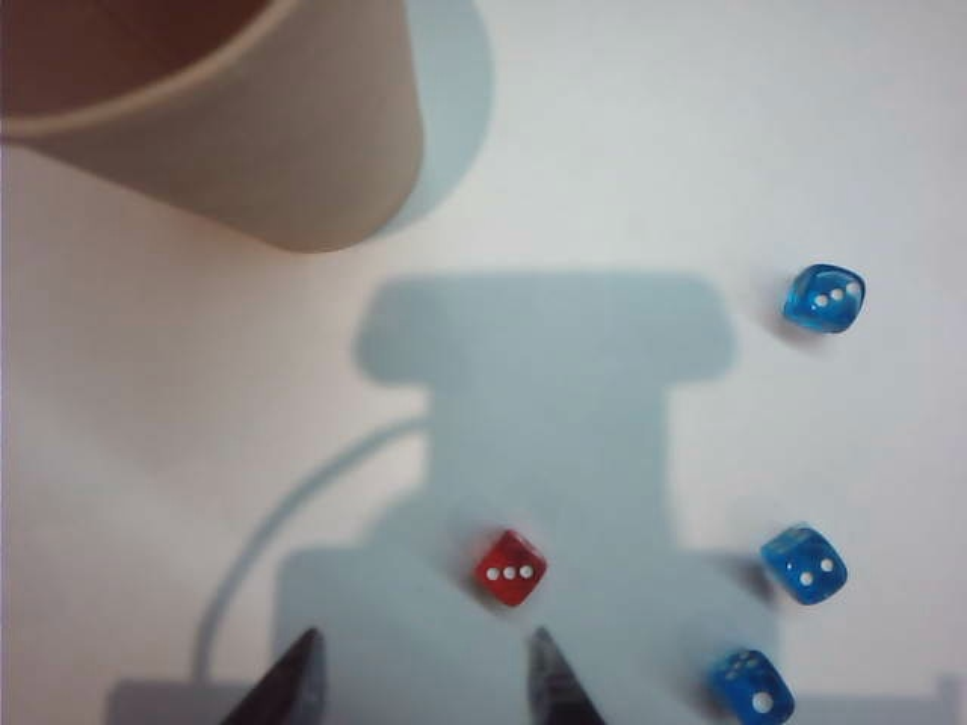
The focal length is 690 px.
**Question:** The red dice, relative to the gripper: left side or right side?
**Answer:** Right.

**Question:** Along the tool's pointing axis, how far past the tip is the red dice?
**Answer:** Around 4.0 cm.

